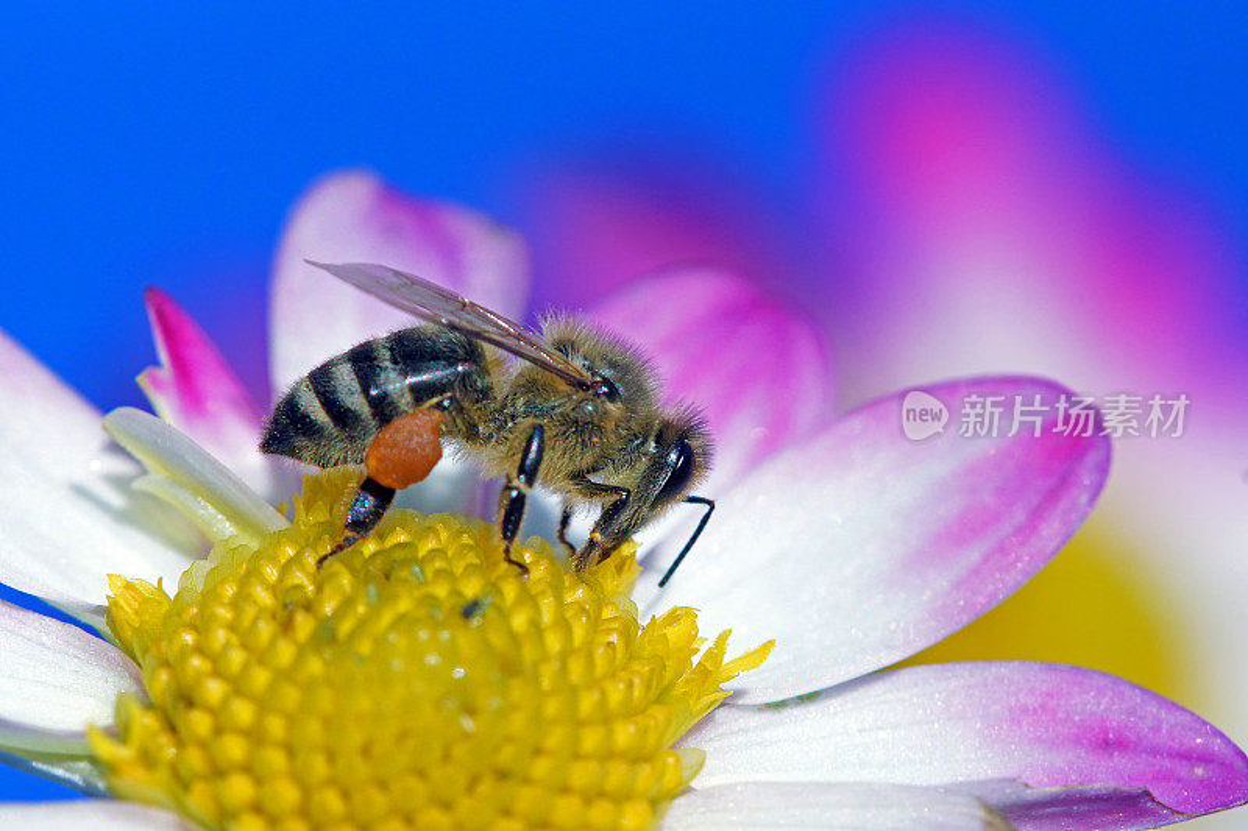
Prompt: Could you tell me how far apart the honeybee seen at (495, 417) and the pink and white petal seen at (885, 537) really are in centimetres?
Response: Roughly 1.3 cm.

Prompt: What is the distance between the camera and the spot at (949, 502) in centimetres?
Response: Close to 6.2 cm.

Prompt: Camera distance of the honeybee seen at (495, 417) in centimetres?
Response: I'd estimate 5.7 cm.

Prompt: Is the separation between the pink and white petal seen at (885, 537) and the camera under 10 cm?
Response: yes

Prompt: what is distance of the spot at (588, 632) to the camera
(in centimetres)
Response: Looks like 5.7 cm.

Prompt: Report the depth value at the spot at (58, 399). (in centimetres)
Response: About 6.2 cm.

